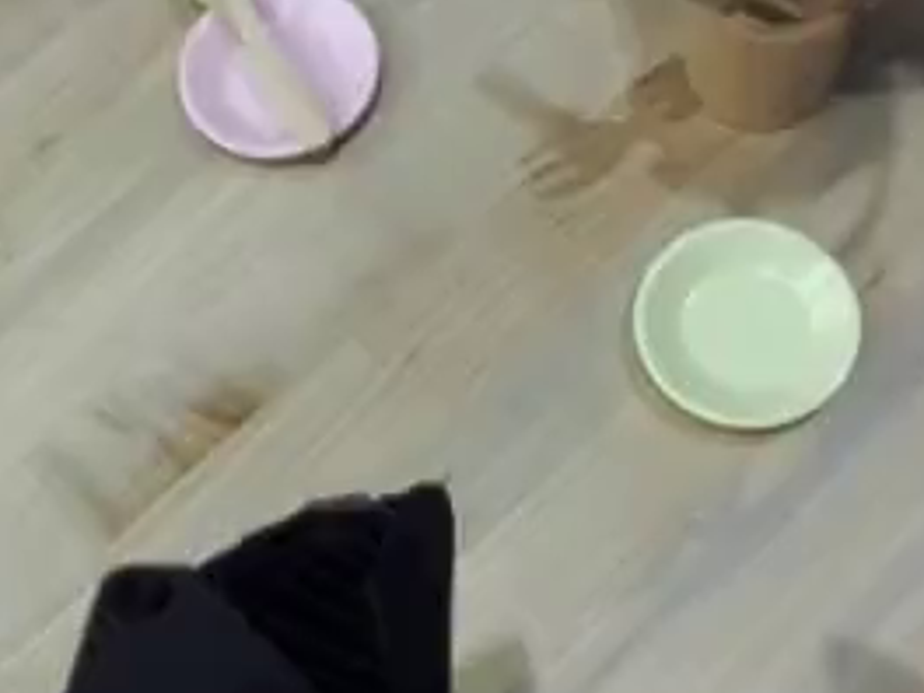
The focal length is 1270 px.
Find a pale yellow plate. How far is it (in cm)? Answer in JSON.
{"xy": [750, 313], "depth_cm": 46.0}
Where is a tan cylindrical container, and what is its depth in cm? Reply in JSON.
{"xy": [757, 61], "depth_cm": 43.8}
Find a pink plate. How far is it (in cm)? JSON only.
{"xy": [320, 26], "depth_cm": 50.4}
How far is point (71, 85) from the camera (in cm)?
51.4
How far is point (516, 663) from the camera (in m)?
0.434
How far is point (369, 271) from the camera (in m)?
0.480
